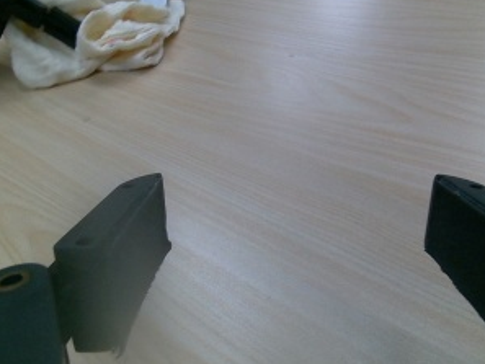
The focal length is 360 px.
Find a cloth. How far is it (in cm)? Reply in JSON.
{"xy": [126, 28], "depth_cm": 29.8}
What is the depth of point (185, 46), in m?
0.320
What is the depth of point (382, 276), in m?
0.147
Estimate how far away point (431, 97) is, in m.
0.221
